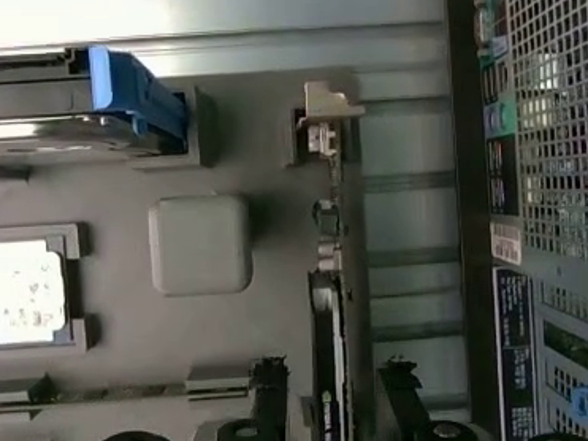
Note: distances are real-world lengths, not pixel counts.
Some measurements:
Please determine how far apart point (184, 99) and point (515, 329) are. 0.20 meters.
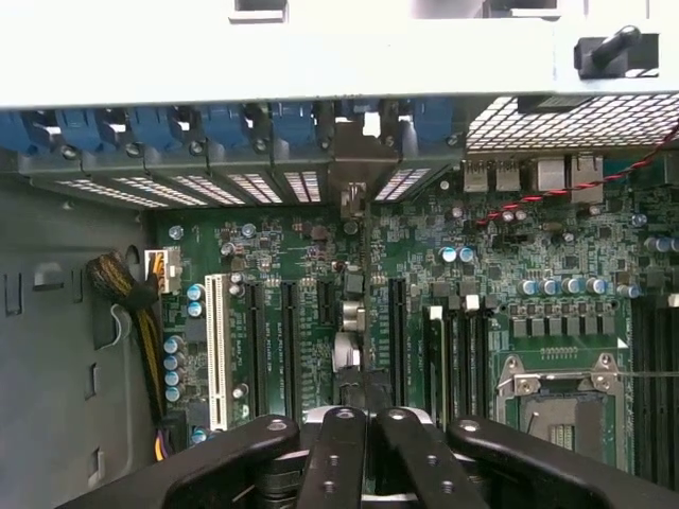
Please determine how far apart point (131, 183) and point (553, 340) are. 0.23 meters.
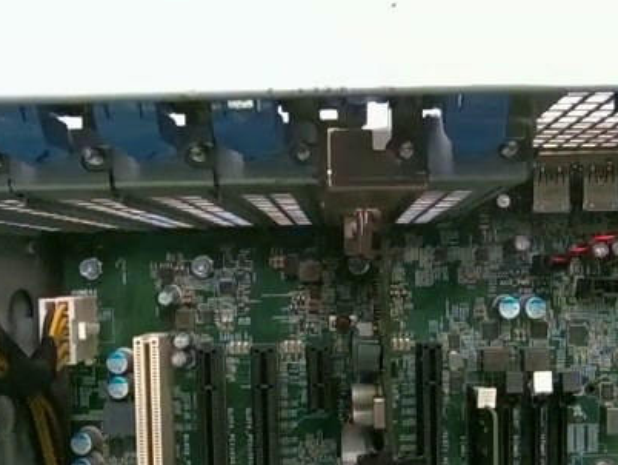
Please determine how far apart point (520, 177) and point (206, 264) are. 0.14 meters.
